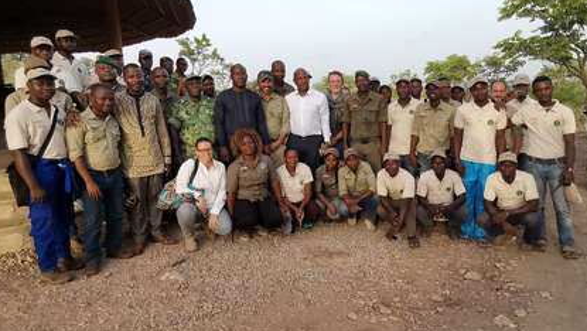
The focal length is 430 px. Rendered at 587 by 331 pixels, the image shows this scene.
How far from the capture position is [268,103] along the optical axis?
16.7ft

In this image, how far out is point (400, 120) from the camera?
502 centimetres

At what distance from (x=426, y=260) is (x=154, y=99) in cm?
309

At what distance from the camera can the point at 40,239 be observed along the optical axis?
3692 millimetres

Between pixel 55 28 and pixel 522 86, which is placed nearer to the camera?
pixel 522 86

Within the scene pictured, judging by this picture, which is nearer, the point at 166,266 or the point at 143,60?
the point at 166,266

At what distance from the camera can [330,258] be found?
414 centimetres

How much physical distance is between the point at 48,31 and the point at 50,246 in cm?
984

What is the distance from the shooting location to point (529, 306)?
3099mm

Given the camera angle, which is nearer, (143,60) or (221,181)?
(221,181)

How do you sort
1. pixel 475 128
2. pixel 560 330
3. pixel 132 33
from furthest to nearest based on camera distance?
pixel 132 33
pixel 475 128
pixel 560 330

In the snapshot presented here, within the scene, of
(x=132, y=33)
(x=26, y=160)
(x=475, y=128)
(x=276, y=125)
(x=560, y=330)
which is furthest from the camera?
(x=132, y=33)

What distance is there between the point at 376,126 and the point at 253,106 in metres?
1.53

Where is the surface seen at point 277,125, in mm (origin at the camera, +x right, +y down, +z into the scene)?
(-178, -482, 5106)

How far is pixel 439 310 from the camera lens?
3.12 m

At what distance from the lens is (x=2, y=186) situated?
5086 millimetres

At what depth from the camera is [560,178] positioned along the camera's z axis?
3975mm

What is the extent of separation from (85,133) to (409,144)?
3.40m

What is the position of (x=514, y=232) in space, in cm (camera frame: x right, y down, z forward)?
(217, 66, 408)

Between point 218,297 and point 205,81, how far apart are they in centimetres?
276

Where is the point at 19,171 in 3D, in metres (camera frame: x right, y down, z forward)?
(-2.17, 0.05, 3.54)

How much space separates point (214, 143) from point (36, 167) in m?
1.77

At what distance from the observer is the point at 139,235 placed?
4.44 meters
